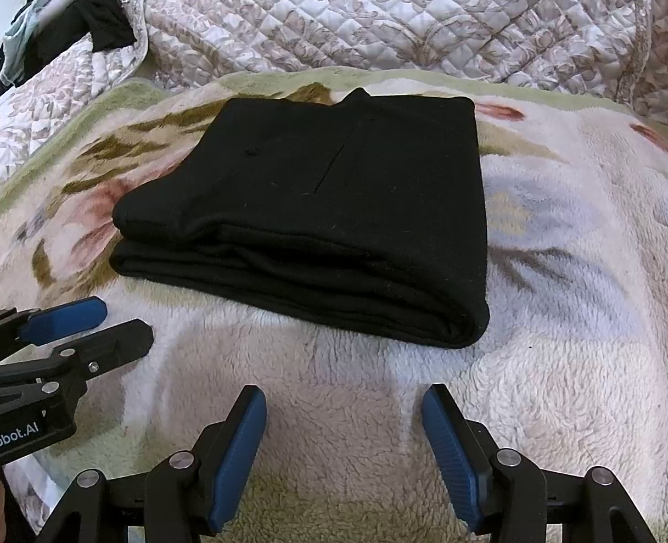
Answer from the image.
Query: How far back from the lens is the spot at pixel (414, 227)? Answer in cm.
Result: 12.9
Query: Which lies at the greater depth: the spot at pixel (537, 285) or the spot at pixel (94, 245)?
Result: spot at pixel (94, 245)
Query: How much distance separates the camera from the spot at pixel (353, 320)? Answer in cm.
Result: 13.2
Query: Can you tell how far the spot at pixel (421, 224) is from the camera? Answer in cm.
Result: 13.1
Query: Measure how far the spot at pixel (383, 135) and the spot at pixel (421, 224) are from each other. Answer in cm.
Result: 8.9
Query: What's the distance to the spot at pixel (245, 138) from the camera position? Answer in cm.
Result: 21.7
Query: What's the distance to the spot at pixel (383, 135) from the camera position? Answer in cm.
Result: 19.3
Query: Determine the distance from the spot at pixel (537, 285) to the spot at pixel (245, 138). Answer in cm.
Result: 20.1
